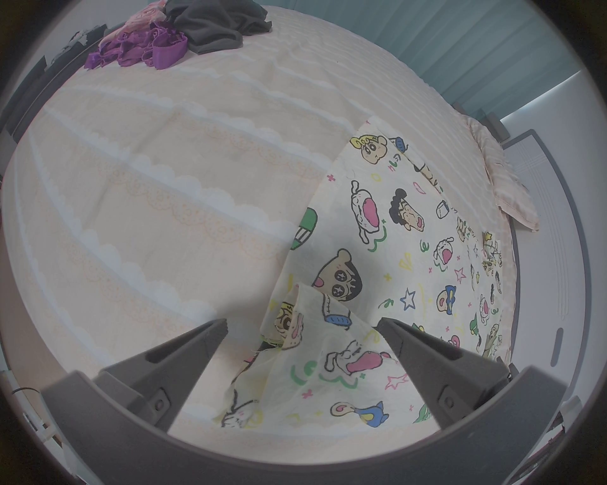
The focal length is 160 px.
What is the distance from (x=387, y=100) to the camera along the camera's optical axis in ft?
0.770

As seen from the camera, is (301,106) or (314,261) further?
(301,106)

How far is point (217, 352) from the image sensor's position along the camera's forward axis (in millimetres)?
91

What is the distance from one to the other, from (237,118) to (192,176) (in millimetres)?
76

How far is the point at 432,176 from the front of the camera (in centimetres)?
17.7

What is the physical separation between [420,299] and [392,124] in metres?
0.265

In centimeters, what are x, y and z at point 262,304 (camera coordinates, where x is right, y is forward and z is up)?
(-2.8, 10.8, -4.3)

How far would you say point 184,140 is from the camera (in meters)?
0.110

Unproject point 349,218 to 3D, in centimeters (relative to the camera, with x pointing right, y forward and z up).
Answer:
(4.1, 14.0, 2.1)

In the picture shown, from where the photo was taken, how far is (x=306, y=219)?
128mm

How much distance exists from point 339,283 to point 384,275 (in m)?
0.050

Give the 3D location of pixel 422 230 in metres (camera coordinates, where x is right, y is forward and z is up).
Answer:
(0.145, 0.171, 0.015)

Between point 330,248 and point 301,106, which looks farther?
point 301,106

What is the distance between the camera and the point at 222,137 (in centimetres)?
12.1

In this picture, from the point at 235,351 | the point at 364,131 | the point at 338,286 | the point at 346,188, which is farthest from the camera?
the point at 364,131

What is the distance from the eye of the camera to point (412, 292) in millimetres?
150

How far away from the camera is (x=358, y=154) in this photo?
6.28 inches

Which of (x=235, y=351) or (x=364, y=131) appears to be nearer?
(x=235, y=351)

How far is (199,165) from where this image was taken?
11.1cm

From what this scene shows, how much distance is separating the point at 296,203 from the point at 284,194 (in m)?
0.013

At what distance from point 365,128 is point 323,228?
143 mm

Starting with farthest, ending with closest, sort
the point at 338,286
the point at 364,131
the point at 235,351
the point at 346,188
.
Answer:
the point at 364,131 → the point at 346,188 → the point at 338,286 → the point at 235,351

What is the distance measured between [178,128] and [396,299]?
0.264 metres
